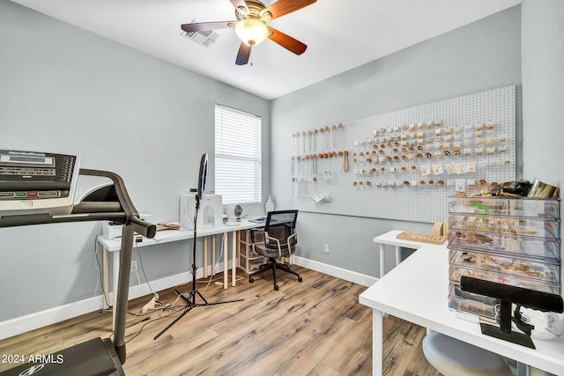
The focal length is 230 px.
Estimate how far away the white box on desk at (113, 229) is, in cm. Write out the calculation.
Opposite edges: (101, 230), (122, 230)
True span ≈ 19.7 cm
Span in pixels = 122 - 101 = 21 px
Depth = focal length * true span / span in pixels = 230 * 19.7 / 21 = 215.8 cm
